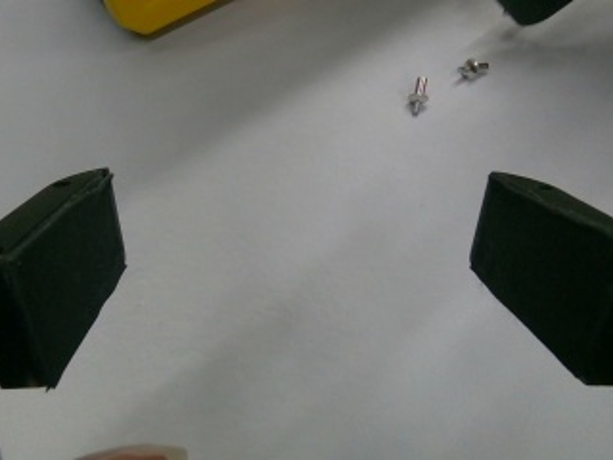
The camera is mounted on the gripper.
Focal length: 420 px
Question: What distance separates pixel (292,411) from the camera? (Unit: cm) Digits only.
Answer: 14.0

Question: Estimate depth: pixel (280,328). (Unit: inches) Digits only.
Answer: 6.0

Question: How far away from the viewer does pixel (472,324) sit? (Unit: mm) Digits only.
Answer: 155

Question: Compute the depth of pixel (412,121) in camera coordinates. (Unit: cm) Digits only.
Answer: 19.7

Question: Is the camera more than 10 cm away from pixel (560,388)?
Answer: yes

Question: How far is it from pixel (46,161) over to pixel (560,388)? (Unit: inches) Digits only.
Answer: 9.0

